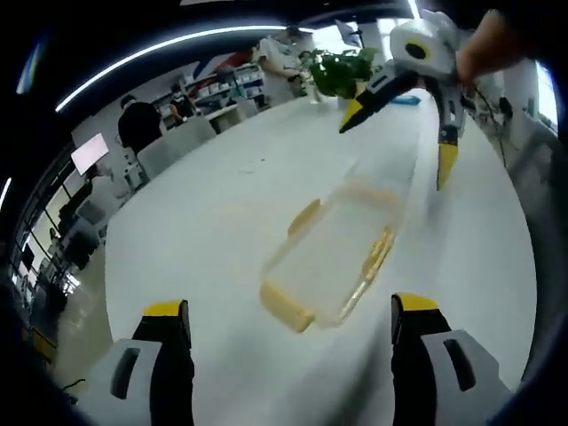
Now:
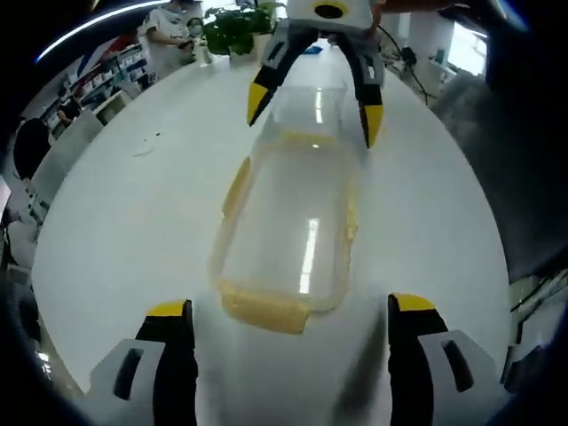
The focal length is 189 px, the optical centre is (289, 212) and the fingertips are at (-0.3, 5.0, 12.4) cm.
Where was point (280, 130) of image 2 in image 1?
[355, 183]
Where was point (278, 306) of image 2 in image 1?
[291, 304]
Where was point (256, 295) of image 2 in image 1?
[281, 292]
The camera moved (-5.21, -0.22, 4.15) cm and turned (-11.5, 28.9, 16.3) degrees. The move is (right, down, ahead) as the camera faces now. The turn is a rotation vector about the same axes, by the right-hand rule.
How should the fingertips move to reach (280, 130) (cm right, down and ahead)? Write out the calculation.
Match in image 1: (355, 183)
Lens distortion: too large to triangulate
Estimated depth: about 24.2 cm
Right of the camera: about -1.3 cm
Down from the camera: about -11.3 cm
Offset = (right, down, depth) - fingertips = (-1.3, -11.3, 24.2) - (-0.3, 5.0, 12.4) = (-1.0, -16.3, 11.8) cm
Between the fingers? no
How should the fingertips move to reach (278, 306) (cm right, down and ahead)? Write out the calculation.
Match in image 1: (291, 304)
Lens distortion: too large to triangulate
Estimated depth: about 12.0 cm
Right of the camera: about -0.8 cm
Down from the camera: about 6.6 cm
Offset = (right, down, depth) - fingertips = (-0.8, 6.6, 12.0) - (-0.3, 5.0, 12.4) = (-0.5, 1.6, -0.4) cm
Between the fingers? maybe
